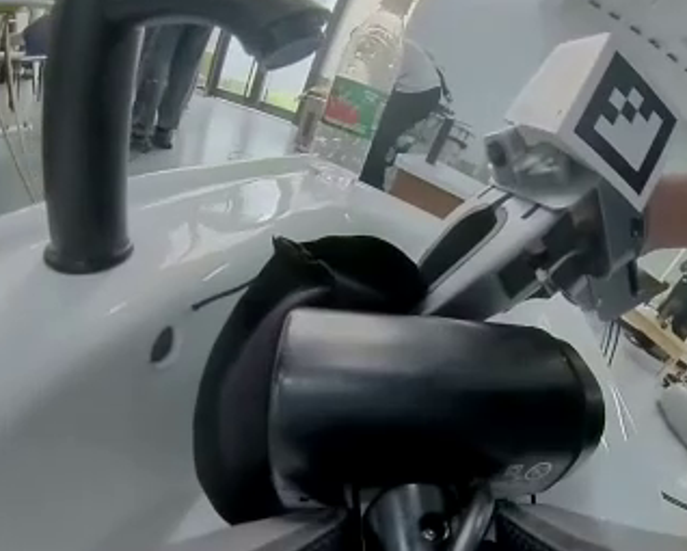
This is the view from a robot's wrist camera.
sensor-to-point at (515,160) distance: 0.176 metres
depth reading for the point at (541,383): 0.092 metres
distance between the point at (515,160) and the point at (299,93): 4.384 metres
